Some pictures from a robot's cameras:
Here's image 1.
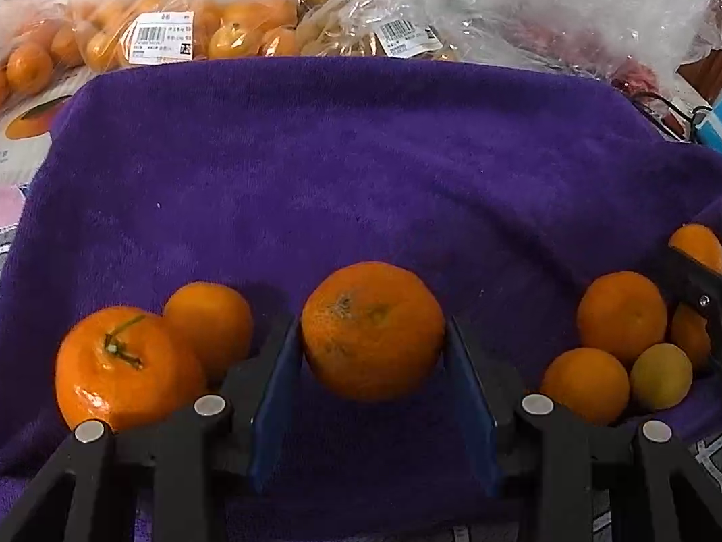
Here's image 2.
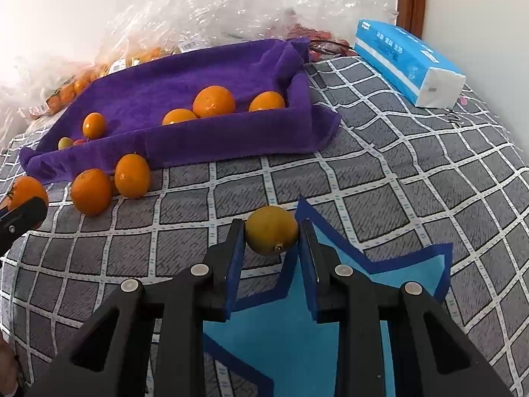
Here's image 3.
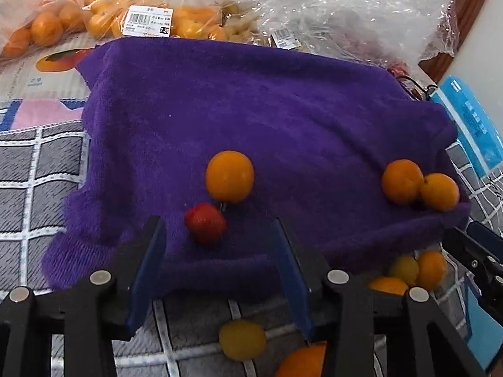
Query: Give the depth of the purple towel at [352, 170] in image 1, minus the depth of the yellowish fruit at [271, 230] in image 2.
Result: 0.099 m
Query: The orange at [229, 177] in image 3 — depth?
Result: around 0.171 m
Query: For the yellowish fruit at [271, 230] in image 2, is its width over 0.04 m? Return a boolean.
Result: false
